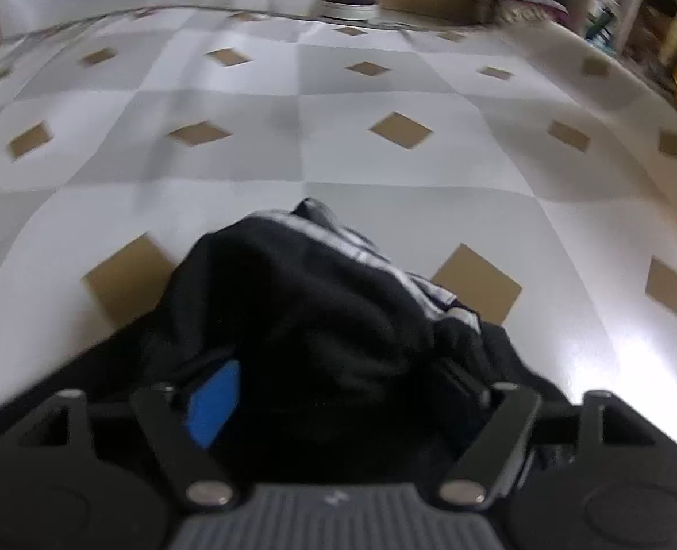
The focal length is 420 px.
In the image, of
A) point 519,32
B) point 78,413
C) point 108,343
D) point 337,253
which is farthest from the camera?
point 519,32

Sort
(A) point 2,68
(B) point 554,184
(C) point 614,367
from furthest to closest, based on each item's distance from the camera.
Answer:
(A) point 2,68, (B) point 554,184, (C) point 614,367

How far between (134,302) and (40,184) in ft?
0.573

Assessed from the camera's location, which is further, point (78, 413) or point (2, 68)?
point (2, 68)

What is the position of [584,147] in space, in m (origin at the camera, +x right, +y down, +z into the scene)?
(0.241, -0.123, 0.355)

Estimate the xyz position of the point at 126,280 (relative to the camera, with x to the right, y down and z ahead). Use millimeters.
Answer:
(-103, 3, 190)

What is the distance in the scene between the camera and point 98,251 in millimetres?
200

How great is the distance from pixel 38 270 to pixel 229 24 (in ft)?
1.688

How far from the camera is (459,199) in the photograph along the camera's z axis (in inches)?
10.90

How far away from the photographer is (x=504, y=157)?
33.0 centimetres

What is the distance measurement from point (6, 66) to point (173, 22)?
27.3cm

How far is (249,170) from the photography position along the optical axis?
289 mm

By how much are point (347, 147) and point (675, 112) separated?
0.439m

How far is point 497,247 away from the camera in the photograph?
0.802 ft

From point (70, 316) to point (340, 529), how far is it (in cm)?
17.7

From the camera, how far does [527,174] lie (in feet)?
1.032

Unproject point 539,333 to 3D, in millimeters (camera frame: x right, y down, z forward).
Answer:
(105, 31, 205)

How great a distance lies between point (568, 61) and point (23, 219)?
686mm

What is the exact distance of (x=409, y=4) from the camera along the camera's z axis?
155.2 centimetres

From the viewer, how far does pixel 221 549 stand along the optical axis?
4.4 centimetres

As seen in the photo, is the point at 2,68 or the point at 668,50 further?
the point at 668,50

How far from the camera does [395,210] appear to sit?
0.258 m

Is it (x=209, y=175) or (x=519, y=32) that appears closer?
(x=209, y=175)
